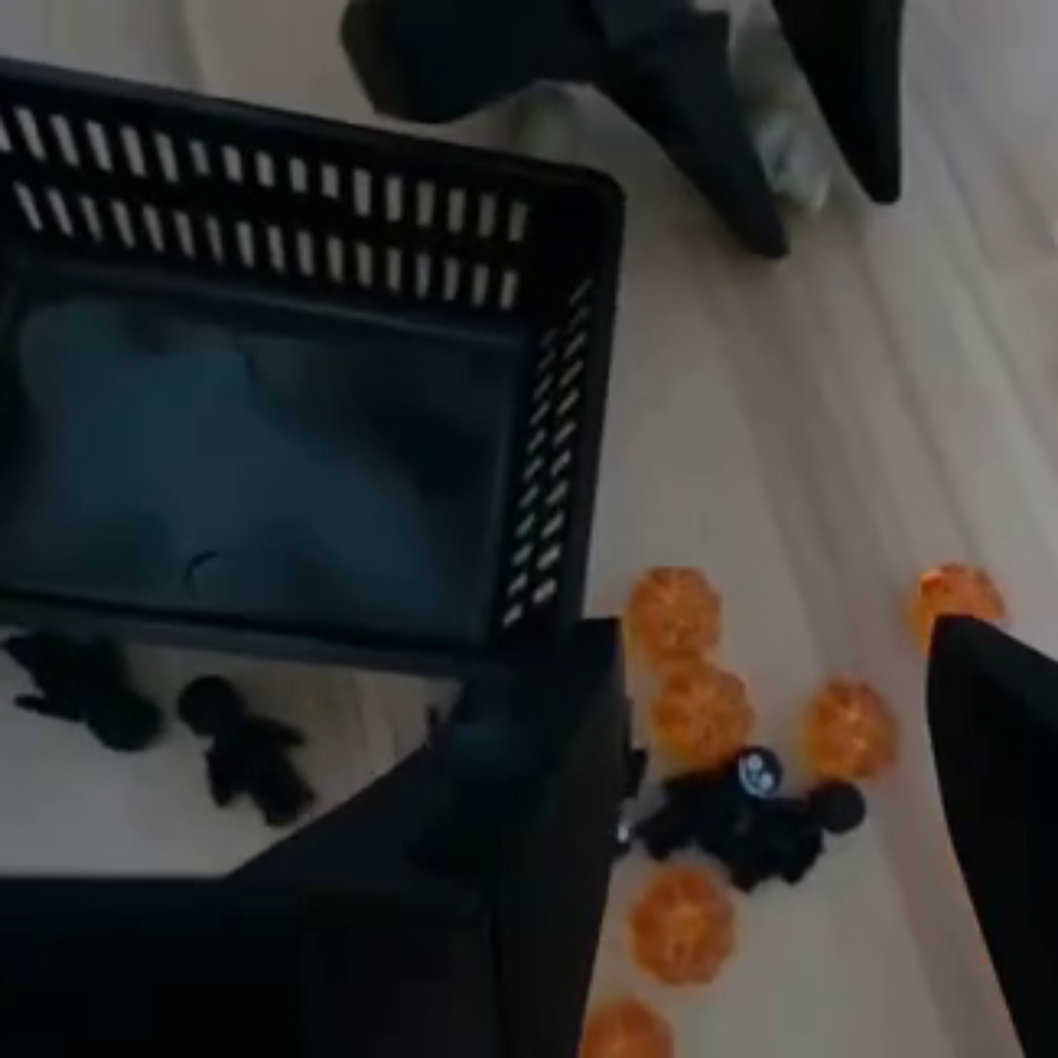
**need width of the orange pumpkin bead at (851, 734)
[inches] Number only.**
0.9

**Need depth of the basket at (151, 379) from the camera. [inches] Number only.**
9.7

**How far away does the orange pumpkin bead at (851, 734) sit from the point where this was shot in inches? Number only.**
9.8

